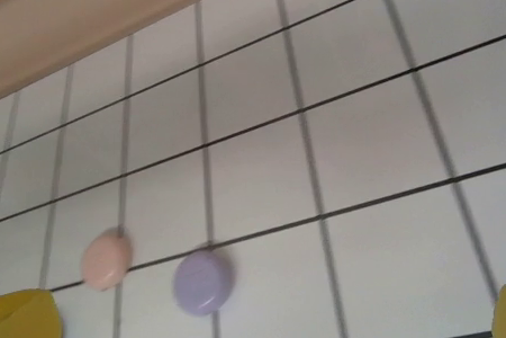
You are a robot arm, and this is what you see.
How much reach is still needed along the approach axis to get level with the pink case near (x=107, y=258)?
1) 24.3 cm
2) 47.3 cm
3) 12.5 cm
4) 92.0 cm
1
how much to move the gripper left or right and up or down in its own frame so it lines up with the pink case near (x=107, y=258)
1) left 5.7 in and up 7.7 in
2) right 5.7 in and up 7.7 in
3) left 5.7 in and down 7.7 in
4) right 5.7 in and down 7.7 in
3
